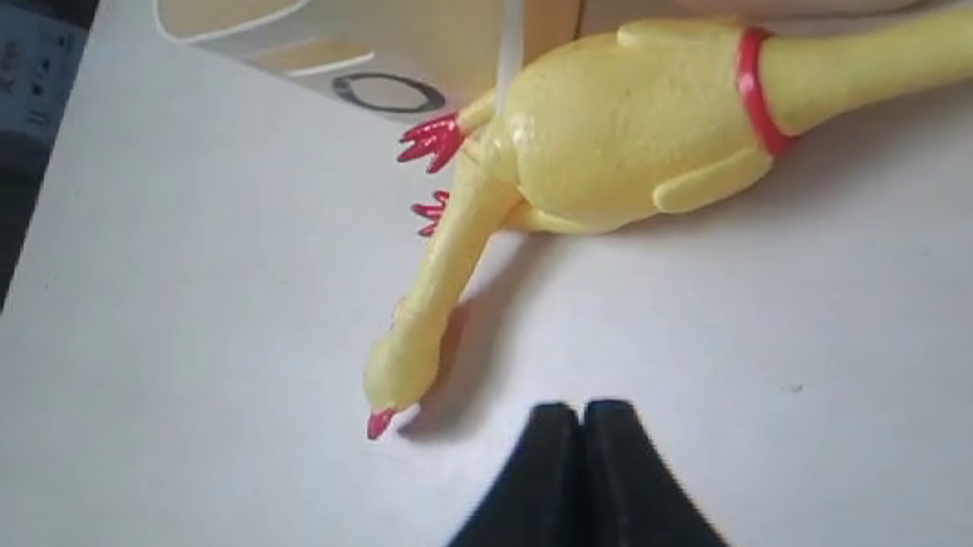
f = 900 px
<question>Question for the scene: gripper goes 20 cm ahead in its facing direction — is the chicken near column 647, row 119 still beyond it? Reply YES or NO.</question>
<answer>YES.</answer>
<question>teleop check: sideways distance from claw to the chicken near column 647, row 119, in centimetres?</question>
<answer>Right by 3.0 cm.</answer>
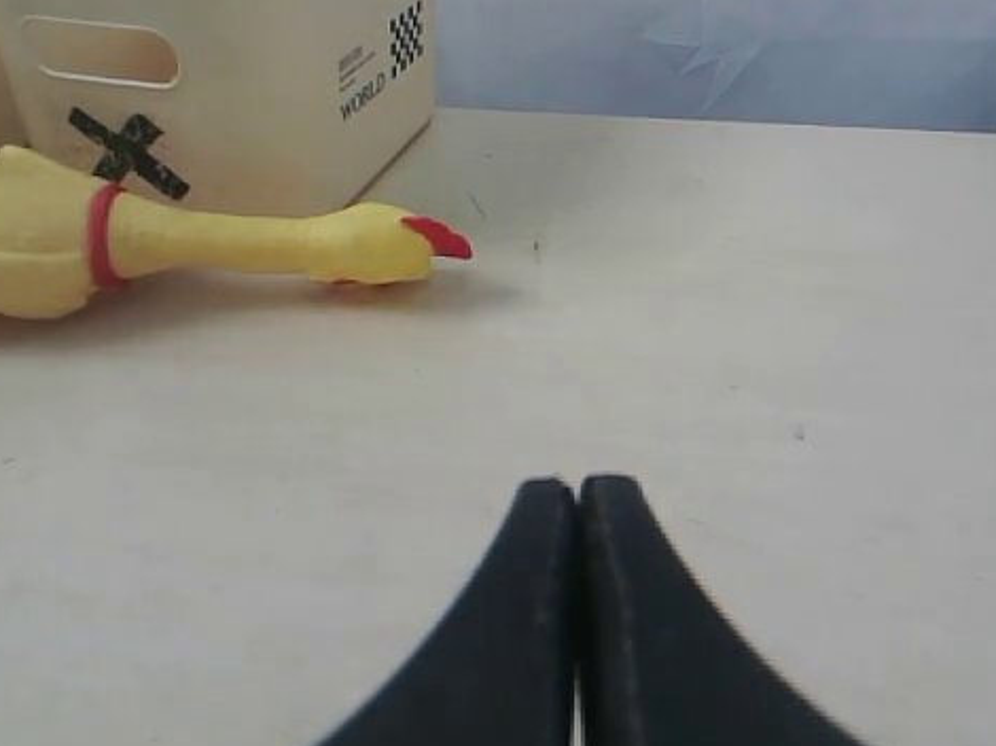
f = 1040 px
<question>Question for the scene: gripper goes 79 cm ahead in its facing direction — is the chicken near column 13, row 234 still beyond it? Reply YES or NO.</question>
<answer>NO.</answer>
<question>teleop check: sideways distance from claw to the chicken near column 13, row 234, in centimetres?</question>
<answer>Left by 23.6 cm.</answer>
